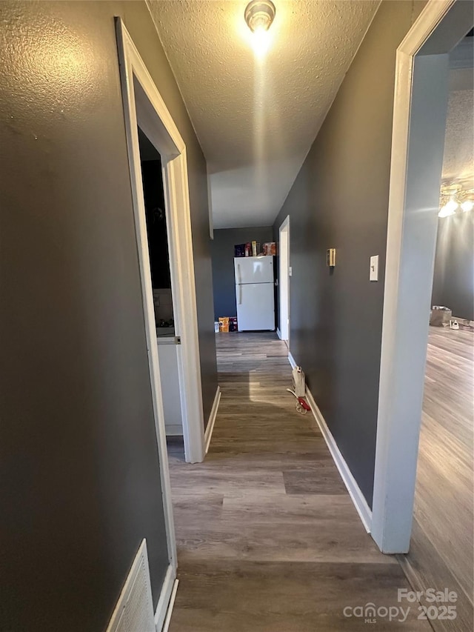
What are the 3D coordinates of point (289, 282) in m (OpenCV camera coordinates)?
(0.79, -0.50, 3.99)

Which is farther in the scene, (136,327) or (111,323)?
(136,327)

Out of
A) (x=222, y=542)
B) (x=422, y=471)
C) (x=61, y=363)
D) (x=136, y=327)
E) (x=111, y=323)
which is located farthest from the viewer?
(x=422, y=471)

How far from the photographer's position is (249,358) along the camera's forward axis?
4227 mm

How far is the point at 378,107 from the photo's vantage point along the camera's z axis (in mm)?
1178

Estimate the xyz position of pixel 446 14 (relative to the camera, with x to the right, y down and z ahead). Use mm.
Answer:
(606, -873, 778)

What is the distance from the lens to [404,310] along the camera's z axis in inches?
42.3

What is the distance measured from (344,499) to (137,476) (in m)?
1.30

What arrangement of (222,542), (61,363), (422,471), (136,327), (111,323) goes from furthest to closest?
1. (422,471)
2. (222,542)
3. (136,327)
4. (111,323)
5. (61,363)

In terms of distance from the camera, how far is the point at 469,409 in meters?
2.43

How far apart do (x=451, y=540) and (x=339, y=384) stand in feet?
2.89

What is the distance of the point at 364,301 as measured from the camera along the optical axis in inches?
54.7

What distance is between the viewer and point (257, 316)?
233 inches

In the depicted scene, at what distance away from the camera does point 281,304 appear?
209 inches

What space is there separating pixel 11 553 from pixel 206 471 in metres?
1.60

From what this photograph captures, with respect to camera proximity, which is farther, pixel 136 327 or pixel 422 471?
pixel 422 471

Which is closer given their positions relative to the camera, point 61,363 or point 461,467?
point 61,363

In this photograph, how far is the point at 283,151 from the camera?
2420 mm

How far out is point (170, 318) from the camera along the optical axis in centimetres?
237

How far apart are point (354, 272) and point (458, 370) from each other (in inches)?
117

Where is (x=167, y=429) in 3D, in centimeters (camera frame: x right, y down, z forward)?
(-58, 94, 224)

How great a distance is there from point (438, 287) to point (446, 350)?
2760 mm

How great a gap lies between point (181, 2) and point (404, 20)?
85 cm
